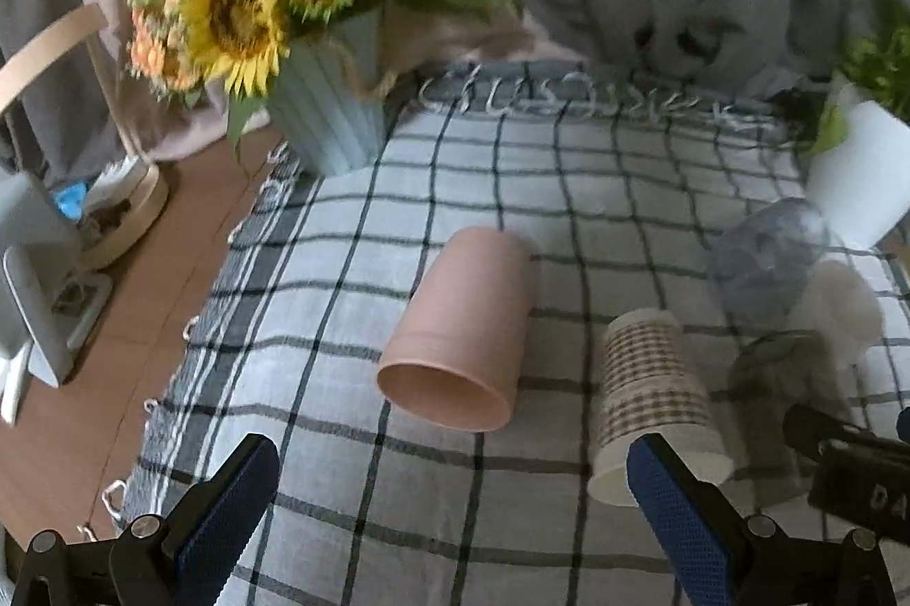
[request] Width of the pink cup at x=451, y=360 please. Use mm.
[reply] 67 mm.
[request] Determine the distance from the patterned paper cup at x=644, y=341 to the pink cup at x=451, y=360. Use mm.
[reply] 102 mm.
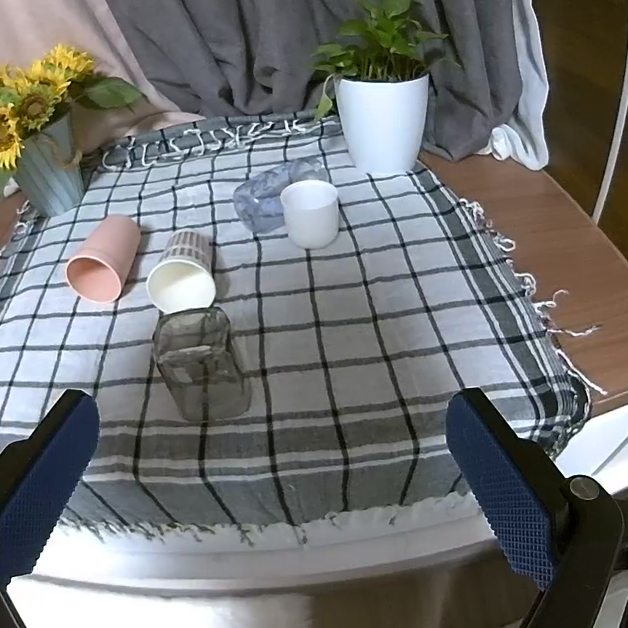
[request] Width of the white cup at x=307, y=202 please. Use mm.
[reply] 65 mm.
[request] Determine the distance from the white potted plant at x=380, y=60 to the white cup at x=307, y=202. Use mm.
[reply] 250 mm.
